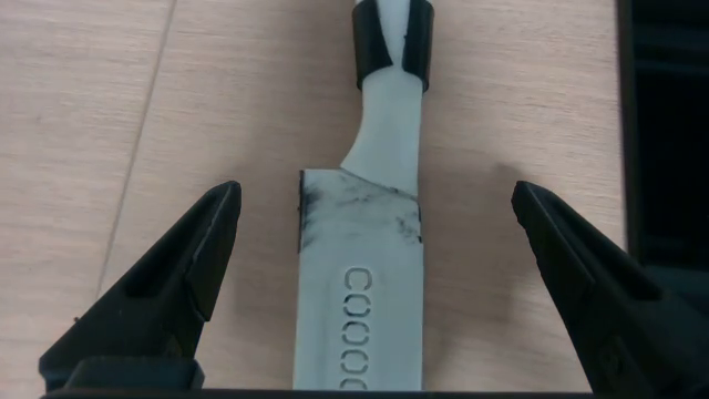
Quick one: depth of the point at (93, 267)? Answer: 140 mm
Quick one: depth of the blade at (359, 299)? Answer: 116 mm
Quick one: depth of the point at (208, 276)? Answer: 94 mm
